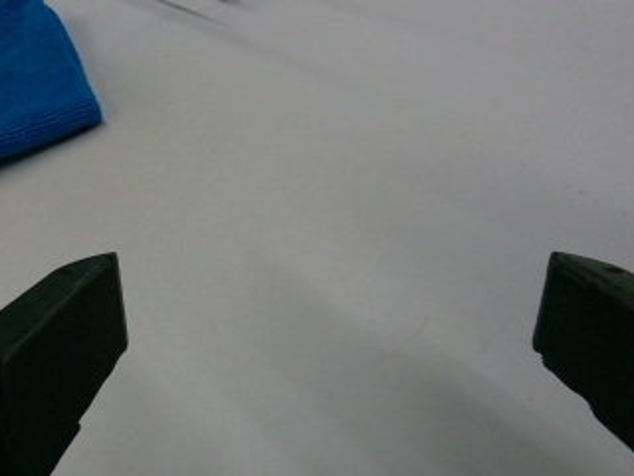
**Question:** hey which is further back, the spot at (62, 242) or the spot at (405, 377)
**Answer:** The spot at (62, 242)

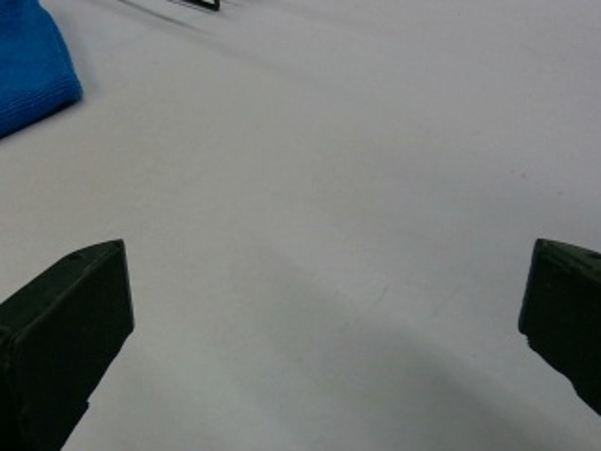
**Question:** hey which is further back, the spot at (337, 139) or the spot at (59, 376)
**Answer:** The spot at (337, 139)

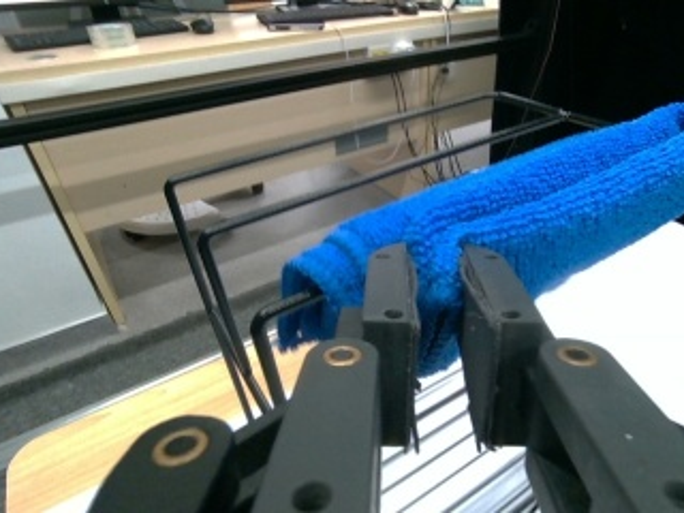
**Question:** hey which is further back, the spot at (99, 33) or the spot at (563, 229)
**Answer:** The spot at (99, 33)

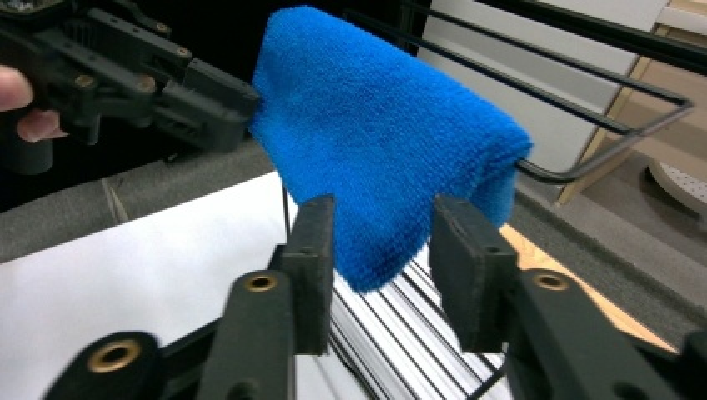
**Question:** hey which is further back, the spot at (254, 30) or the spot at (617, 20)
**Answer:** The spot at (254, 30)

